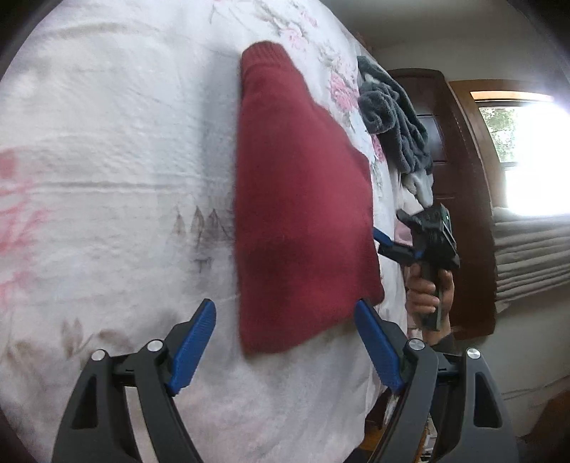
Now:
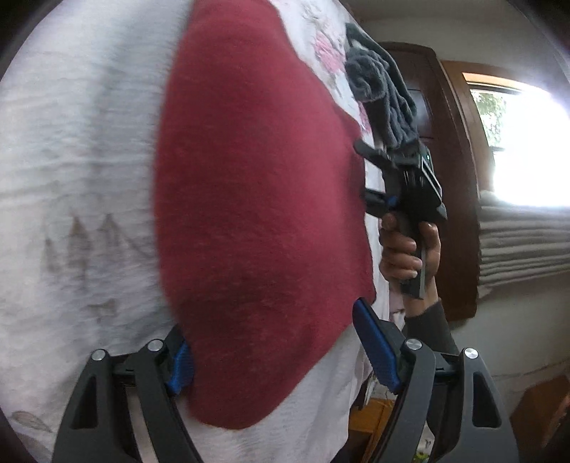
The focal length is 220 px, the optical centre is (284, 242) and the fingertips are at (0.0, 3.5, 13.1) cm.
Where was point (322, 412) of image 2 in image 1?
[340, 402]
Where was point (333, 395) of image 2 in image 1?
[350, 390]
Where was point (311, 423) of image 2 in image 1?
[329, 410]
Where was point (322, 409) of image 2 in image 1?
[341, 400]
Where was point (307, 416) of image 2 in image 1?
[327, 401]
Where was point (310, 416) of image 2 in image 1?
[329, 402]
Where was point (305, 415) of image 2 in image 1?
[324, 398]
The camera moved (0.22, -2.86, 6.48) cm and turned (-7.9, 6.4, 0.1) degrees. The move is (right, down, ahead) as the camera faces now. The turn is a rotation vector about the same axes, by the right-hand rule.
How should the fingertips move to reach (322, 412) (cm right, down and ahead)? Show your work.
In image 1: (340, 402)
Lens distortion: too large to triangulate
Depth by eye ≈ 23.9 cm
Right of the camera ≈ 5.3 cm
Down from the camera ≈ 24.1 cm
Offset = (right, down, depth) − fingertips = (5.3, 24.1, 23.9) − (0.0, 3.5, 13.1) = (5.3, 20.6, 10.8) cm
Between the fingers? no
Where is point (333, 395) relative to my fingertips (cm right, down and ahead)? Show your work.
In image 1: (350, 390)
Lens distortion: large, but it mostly cancels out here
Corrected for the turn = (350, 390) rotated by (7.9, -6.4, -0.1) degrees = (320, 346)
Disparity in y = 346 − 395 = -49 px
Pixels from centre = 346 − 242 = 104 px
Depth = (focal length × move down − pixels from centre × move ahead) / disparity = (220 × (-2.86) − 104 × 6.48) / (-49) = (-629.2 − 673.92) / (-49) = -1303.12 / (-49) = 26.6 cm
Right of the camera ≈ 7.4 cm
Down from the camera ≈ 23.2 cm
Offset = (right, down, depth) − fingertips = (7.4, 23.2, 26.6) − (0.0, 3.5, 13.1) = (7.4, 19.7, 13.5) cm
Between the fingers? no
